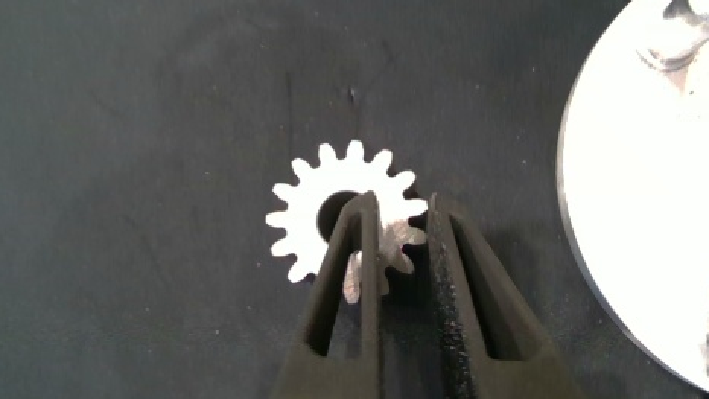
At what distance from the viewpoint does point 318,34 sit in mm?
160

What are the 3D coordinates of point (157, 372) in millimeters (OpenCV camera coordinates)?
(-61, 53, 150)

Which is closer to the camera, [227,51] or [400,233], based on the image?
[400,233]

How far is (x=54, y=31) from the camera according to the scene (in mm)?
169

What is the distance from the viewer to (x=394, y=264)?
136mm

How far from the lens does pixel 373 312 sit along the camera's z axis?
0.276 ft

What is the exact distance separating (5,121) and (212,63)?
73 millimetres

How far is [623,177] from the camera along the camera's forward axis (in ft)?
0.457

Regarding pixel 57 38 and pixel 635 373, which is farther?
pixel 57 38

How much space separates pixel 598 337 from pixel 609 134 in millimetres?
58

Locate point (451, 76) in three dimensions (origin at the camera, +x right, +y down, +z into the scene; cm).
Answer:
(3.0, -3.8, 15.5)

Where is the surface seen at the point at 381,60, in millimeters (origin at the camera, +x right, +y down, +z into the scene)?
(8, -44, 157)

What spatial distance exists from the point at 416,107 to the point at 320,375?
0.101 meters

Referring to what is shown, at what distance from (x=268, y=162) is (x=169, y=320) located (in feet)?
0.190

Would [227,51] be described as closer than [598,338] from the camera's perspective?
No

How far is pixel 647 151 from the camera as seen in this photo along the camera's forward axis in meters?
0.140

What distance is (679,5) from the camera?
124 millimetres

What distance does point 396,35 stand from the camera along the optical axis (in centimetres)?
15.8

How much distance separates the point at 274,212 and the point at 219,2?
73 mm

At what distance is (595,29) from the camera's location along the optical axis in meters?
0.153

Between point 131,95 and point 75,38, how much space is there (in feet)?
0.095
